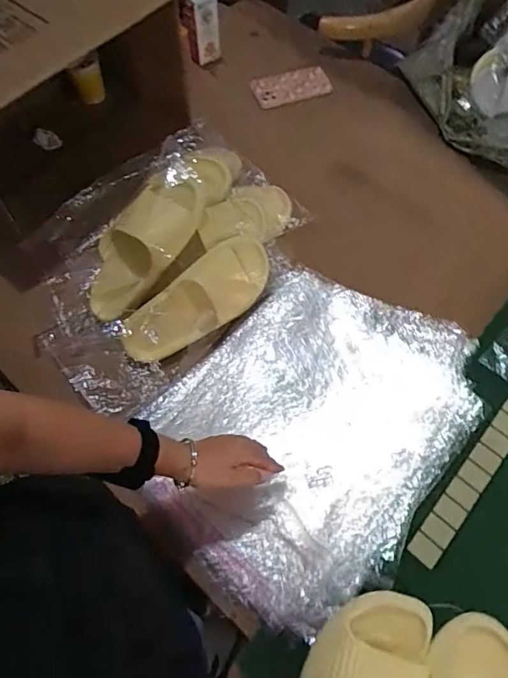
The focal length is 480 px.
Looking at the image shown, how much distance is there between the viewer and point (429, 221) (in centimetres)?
86.3

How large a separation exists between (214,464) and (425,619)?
26.4cm

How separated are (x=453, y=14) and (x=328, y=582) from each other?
41.93 inches

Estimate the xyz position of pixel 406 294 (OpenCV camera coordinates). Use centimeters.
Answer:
(28.3, -8.3, 89.6)

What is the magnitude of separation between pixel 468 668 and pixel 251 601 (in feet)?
0.786

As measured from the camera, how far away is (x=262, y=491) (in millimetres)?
639

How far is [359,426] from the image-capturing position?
0.667 metres

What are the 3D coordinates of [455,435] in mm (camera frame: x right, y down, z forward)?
(272, 130, 650)

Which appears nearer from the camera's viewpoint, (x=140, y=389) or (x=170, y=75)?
(x=140, y=389)

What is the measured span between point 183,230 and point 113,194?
0.195 meters

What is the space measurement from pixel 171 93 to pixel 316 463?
2.277 feet

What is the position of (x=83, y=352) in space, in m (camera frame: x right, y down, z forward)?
(-0.261, 0.021, 0.740)

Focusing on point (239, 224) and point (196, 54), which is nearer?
point (239, 224)

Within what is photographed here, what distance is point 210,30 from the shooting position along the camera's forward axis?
3.049ft

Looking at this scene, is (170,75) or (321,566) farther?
(170,75)

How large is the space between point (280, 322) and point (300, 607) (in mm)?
388

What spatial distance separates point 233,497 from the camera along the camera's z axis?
25.37 inches

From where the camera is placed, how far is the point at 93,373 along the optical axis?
71.6cm

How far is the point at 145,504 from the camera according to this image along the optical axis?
25.79 inches

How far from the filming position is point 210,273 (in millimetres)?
725

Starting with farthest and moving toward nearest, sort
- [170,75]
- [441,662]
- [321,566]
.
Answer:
1. [170,75]
2. [321,566]
3. [441,662]

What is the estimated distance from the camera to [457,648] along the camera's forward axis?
476 millimetres

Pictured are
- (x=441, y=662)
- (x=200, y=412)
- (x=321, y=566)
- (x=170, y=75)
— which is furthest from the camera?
(x=170, y=75)
